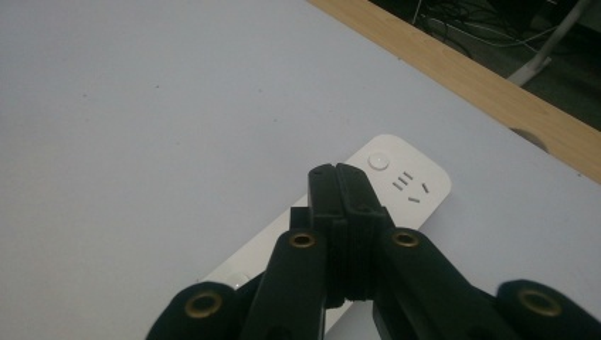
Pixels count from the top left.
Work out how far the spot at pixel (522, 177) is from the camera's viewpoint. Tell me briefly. From the viewpoint of this photo, the spot at pixel (522, 177) is 260 mm away.
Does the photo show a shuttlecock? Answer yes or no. No
